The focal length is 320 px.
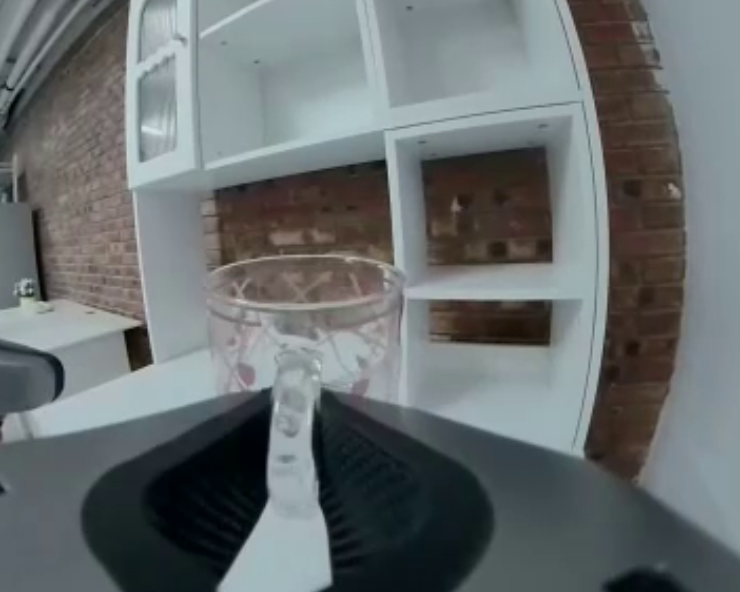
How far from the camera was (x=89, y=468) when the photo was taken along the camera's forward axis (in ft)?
0.14

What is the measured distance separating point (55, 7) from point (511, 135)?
94.25 inches

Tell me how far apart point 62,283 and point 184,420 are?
2.66 meters

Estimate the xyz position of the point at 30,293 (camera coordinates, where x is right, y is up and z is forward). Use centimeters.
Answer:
(-213.7, -9.9, 134.8)

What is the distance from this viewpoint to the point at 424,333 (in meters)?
0.68

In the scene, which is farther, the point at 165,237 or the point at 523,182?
the point at 165,237

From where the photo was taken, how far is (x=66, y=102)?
1.25 metres

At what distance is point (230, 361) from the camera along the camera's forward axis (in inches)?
4.60

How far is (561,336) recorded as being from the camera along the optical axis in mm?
566

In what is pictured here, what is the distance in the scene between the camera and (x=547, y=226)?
0.69 metres

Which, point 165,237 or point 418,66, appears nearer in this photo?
point 418,66

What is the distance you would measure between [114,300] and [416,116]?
1753 mm

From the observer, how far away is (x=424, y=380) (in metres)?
0.72

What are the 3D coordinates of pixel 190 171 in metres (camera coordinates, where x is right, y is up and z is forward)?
(-0.389, 0.268, 0.586)

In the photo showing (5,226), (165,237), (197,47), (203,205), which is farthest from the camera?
(5,226)

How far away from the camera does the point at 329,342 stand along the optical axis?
0.388 feet

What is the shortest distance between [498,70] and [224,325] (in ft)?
2.40

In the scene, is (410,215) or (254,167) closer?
(410,215)

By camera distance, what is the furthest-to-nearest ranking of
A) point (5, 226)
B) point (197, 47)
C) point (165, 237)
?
point (5, 226) → point (165, 237) → point (197, 47)

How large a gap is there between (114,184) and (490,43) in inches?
66.04

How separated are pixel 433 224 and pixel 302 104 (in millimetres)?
458

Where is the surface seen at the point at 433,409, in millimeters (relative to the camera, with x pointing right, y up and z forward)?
(122, -215, 614)

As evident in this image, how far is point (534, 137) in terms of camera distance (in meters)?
0.50
